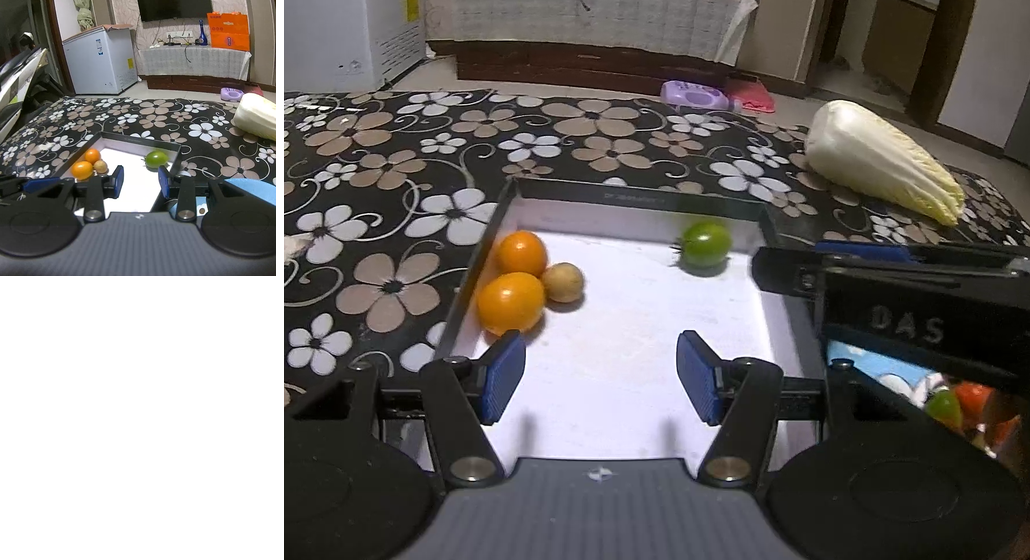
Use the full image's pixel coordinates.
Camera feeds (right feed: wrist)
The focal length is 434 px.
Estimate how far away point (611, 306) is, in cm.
25.5
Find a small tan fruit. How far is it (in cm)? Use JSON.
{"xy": [564, 282], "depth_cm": 24.1}
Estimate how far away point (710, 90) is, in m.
1.63
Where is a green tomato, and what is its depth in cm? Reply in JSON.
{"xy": [706, 242], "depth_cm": 27.1}
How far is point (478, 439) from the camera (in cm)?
6.9
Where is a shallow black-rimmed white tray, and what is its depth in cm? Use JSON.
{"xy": [497, 229], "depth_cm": 25.3}
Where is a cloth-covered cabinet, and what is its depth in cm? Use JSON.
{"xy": [597, 9], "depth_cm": 150.8}
